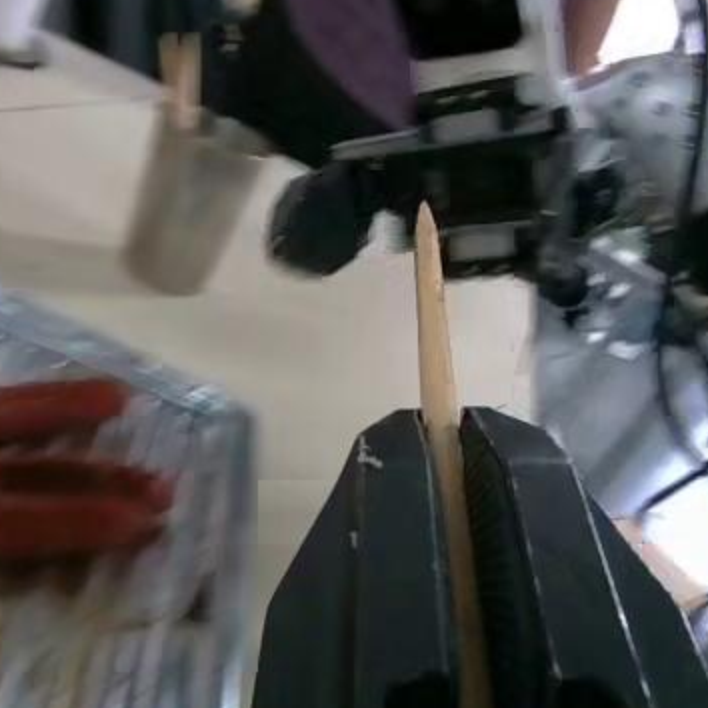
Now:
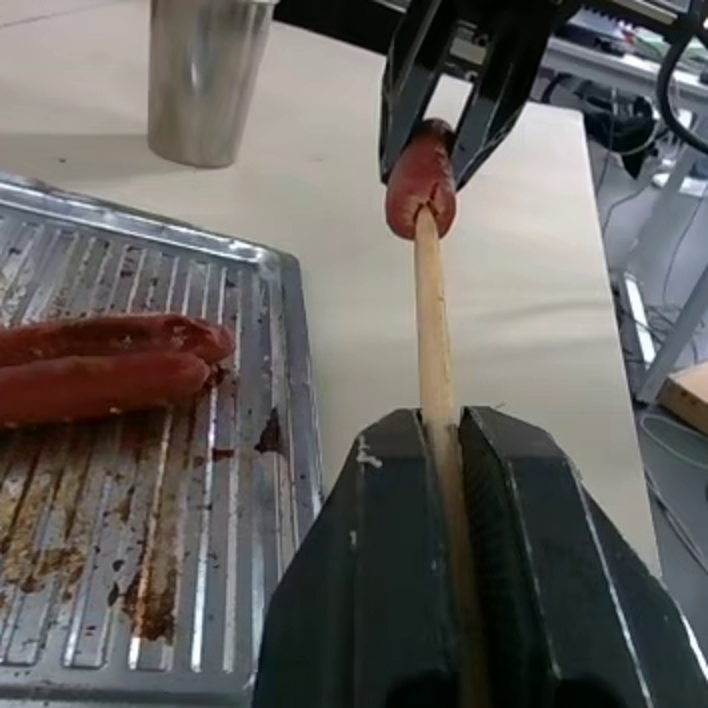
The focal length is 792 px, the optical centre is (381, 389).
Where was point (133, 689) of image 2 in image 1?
out of view
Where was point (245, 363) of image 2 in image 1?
[183, 521]
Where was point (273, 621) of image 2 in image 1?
on the gripper
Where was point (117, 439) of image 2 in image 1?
[40, 593]
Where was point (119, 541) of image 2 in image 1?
out of view
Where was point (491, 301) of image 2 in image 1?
hidden
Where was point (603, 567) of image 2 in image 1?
on the gripper
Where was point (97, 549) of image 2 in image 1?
out of view
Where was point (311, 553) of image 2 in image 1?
on the gripper
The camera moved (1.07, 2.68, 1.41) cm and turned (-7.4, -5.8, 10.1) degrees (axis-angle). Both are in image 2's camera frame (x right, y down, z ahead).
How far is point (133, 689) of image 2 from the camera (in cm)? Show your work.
Same point in image 1: out of view, so can't triangulate
Depth ≈ 15.1 cm
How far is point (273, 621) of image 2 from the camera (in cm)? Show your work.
Same point in image 1: it moves with the camera, so can't triangulate
Depth ≈ 6.7 cm
